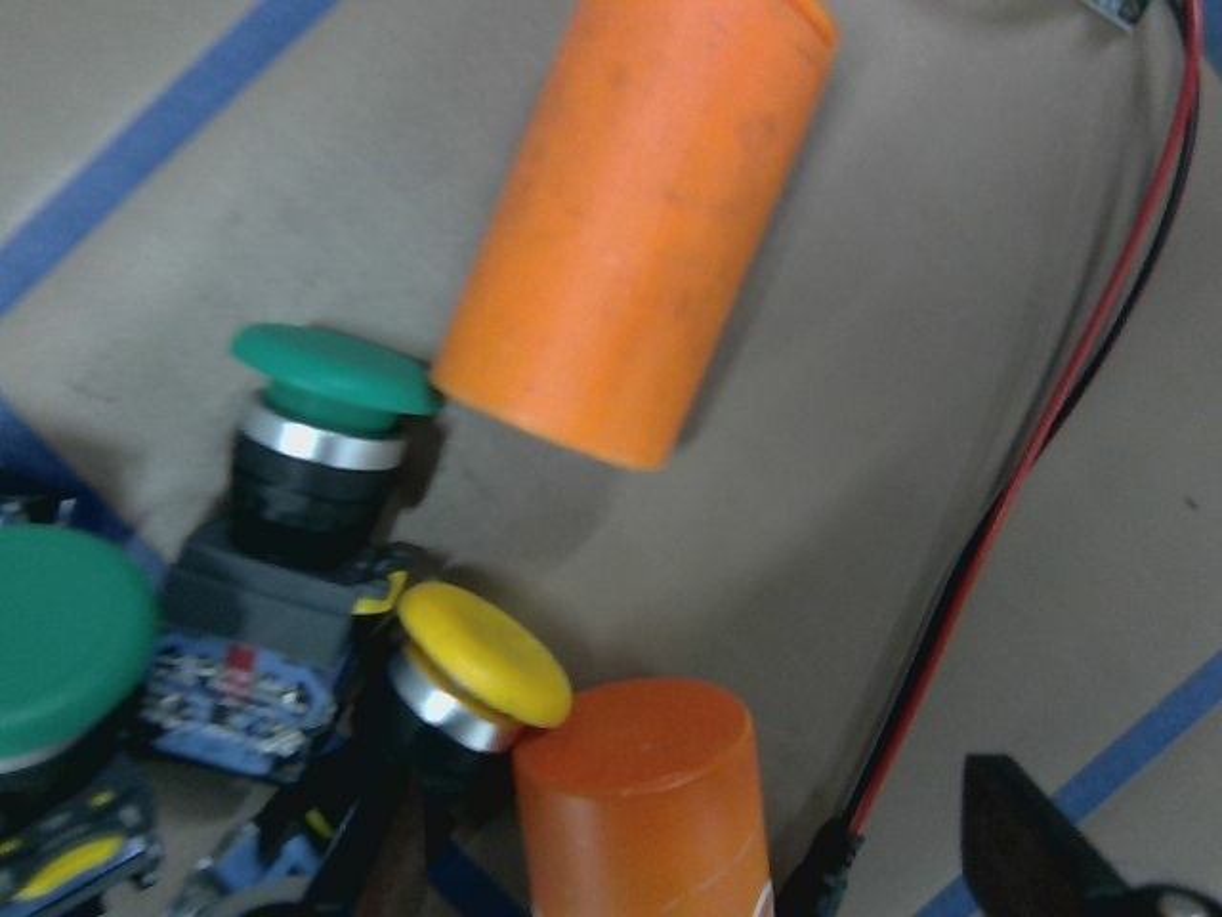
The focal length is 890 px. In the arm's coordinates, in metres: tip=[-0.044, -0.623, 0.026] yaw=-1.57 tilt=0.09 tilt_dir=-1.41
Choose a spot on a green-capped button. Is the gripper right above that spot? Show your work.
Green-capped button: at (340, 383)
Spot straight below the gripper: (685, 779)
Gap right in the image: about -0.057 m
Gap up in the image: about 0.073 m
Image right, in the arm's axes = (cos(yaw), sin(yaw)) = (cos(-1.57), sin(-1.57)) = (0.001, -1.000)
Image up, in the arm's axes = (-sin(yaw), cos(yaw)) = (1.000, 0.001)
Move = gap right * image right + gap up * image up = -0.057 * (0.001, -1.000) + 0.073 * (1.000, 0.001) = (0.073, 0.057) m
Target = tip + move = (-0.044, -0.623) + (0.073, 0.057) = (0.029, -0.566) m
Distance to move = sqrt(0.073^2 + 0.057^2) = 0.093 m
Lined up (within 0.02 m)? 0.093 >= 0.02, so no
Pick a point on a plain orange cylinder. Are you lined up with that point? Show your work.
Plain orange cylinder: at (676, 104)
Spot straight below the gripper: (685, 779)
Gap right in the image: about -0.002 m
Gap up in the image: about 0.114 m
Image right, in the arm's axes = (cos(yaw), sin(yaw)) = (cos(-1.57), sin(-1.57)) = (0.001, -1.000)
Image up, in the arm's axes = (-sin(yaw), cos(yaw)) = (1.000, 0.001)
Move = gap right * image right + gap up * image up = -0.002 * (0.001, -1.000) + 0.114 * (1.000, 0.001) = (0.114, 0.002) m
Target = tip + move = (-0.044, -0.623) + (0.114, 0.002) = (0.070, -0.621) m
Distance to move = sqrt(0.114^2 + 0.002^2) = 0.114 m
Lined up (within 0.02 m)? 0.114 >= 0.02, so no
